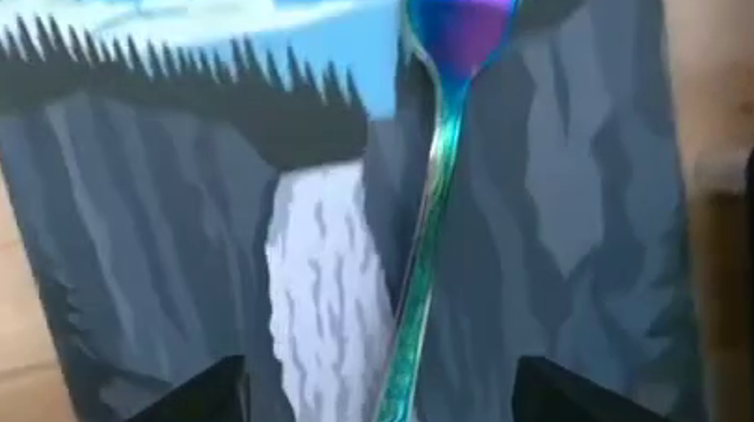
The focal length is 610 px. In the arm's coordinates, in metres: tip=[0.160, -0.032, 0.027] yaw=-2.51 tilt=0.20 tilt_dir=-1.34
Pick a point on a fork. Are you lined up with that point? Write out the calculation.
Fork: pixel (432, 222)
Spot straight below the gripper: (356, 335)
Error right in the picture ~ 0.018 m
Error up in the picture ~ 0.026 m
Picture right, in the arm's axes = (cos(yaw), sin(yaw)) = (cos(-2.51), sin(-2.51)) = (-0.807, -0.590)
Picture up, in the arm's axes = (-sin(yaw), cos(yaw)) = (0.590, -0.807)
Move = error right * picture right + error up * picture up = 0.018 * (-0.807, -0.590) + 0.026 * (0.590, -0.807) = (0.001, -0.032) m
Target = tip + move = (0.160, -0.032) + (0.001, -0.032) = (0.161, -0.064) m
Length of the move = sqrt(0.001**2 + (-0.032)**2) = 0.032 m
Lined up (within 0.02 m)? 0.032 >= 0.02, so no
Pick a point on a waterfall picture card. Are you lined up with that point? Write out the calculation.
Waterfall picture card: pixel (194, 186)
Spot straight below the gripper: (356, 335)
Error right in the picture ~ -0.036 m
Error up in the picture ~ 0.034 m
Picture right, in the arm's axes = (cos(yaw), sin(yaw)) = (cos(-2.51), sin(-2.51)) = (-0.807, -0.590)
Picture up, in the arm's axes = (-sin(yaw), cos(yaw)) = (0.590, -0.807)
Move = error right * picture right + error up * picture up = -0.036 * (-0.807, -0.590) + 0.034 * (0.590, -0.807) = (0.049, -0.006) m
Target = tip + move = (0.160, -0.032) + (0.049, -0.006) = (0.209, -0.038) m
Length of the move = sqrt(0.049**2 + (-0.006)**2) = 0.049 m
Lined up (within 0.02 m)? 0.049 >= 0.02, so no
